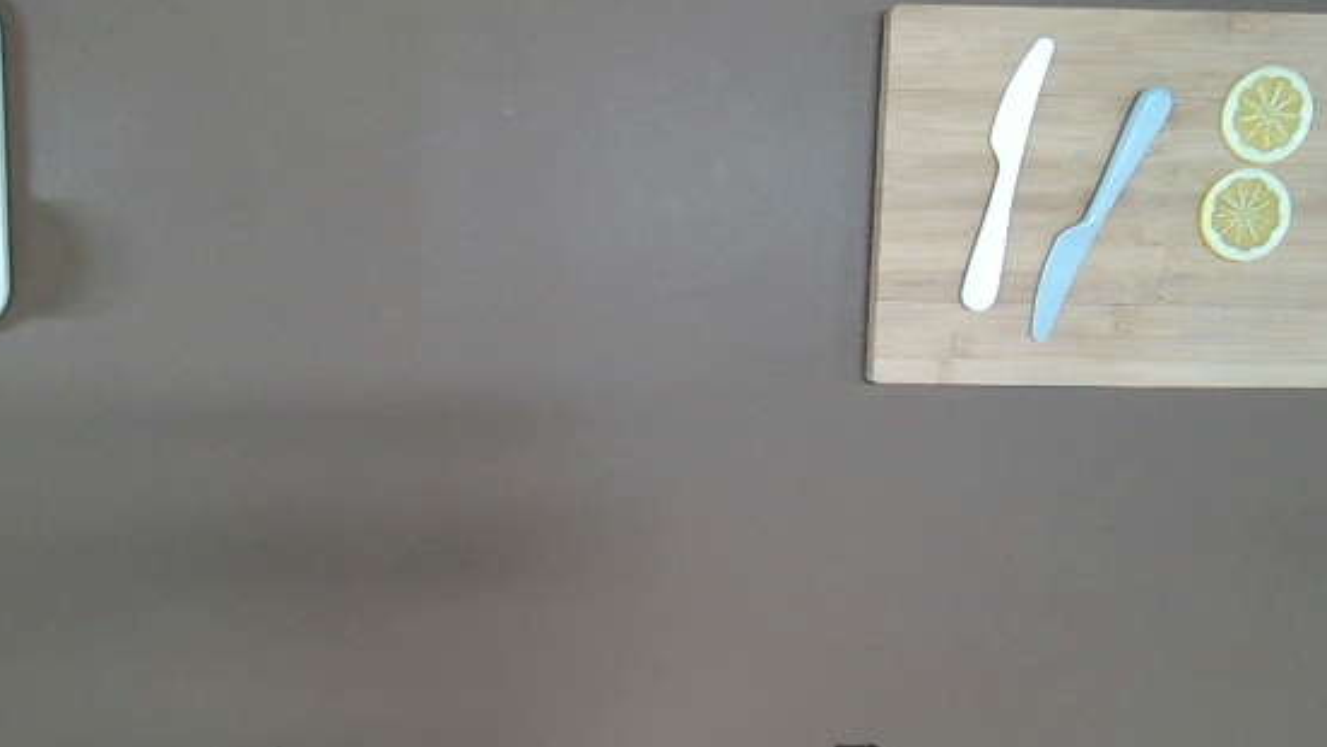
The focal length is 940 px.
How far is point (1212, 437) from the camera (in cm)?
64.2
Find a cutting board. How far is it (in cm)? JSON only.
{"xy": [1118, 324], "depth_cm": 62.1}
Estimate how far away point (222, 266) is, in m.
0.606
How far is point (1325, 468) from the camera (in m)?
0.648
